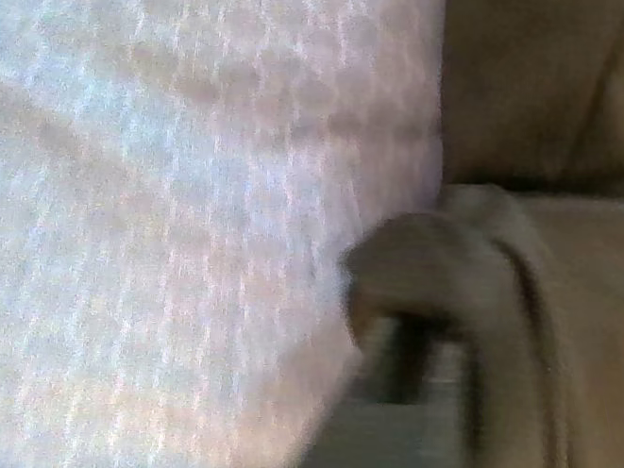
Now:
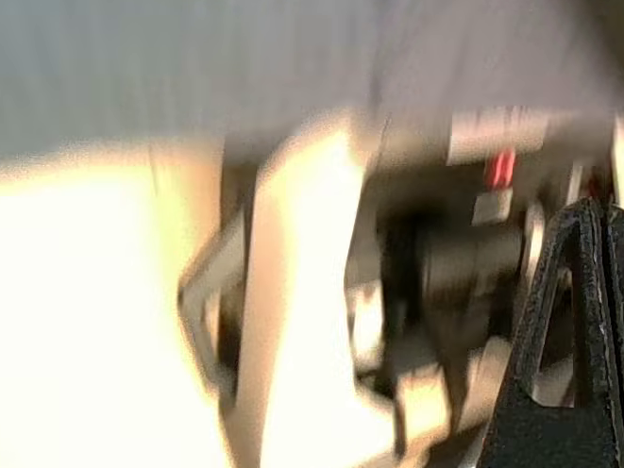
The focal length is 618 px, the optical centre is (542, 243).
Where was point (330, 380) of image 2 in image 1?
out of view
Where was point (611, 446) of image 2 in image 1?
on the gripper
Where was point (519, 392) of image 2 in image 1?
on the gripper
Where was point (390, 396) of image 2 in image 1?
out of view
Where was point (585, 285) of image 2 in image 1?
on the gripper
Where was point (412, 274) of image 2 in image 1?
out of view
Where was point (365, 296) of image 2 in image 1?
out of view
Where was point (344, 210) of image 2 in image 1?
out of view
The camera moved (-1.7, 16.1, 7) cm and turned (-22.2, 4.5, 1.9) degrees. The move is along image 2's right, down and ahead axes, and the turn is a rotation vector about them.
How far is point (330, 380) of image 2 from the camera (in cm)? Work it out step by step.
In image 1: out of view, so can't triangulate
Depth by eye ≈ 56.2 cm
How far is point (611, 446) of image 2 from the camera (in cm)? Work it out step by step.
In image 1: it moves with the camera, so can't triangulate
Depth by eye ≈ 7.8 cm
